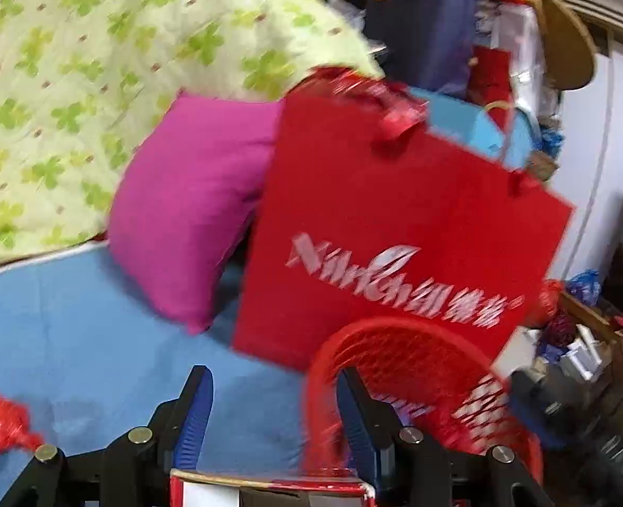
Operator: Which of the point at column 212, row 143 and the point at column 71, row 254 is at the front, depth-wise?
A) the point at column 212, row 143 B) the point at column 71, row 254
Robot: A) the point at column 212, row 143
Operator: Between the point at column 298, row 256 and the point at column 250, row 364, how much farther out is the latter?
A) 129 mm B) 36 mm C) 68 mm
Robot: C) 68 mm
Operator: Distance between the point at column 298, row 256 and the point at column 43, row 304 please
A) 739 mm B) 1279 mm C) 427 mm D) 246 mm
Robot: C) 427 mm
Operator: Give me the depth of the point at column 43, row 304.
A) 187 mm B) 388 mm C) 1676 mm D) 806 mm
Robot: B) 388 mm
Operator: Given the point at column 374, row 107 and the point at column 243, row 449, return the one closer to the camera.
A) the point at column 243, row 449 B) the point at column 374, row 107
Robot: A) the point at column 243, row 449
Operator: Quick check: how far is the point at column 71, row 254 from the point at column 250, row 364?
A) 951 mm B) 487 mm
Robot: B) 487 mm
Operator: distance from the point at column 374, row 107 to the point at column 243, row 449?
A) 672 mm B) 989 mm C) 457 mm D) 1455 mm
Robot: C) 457 mm
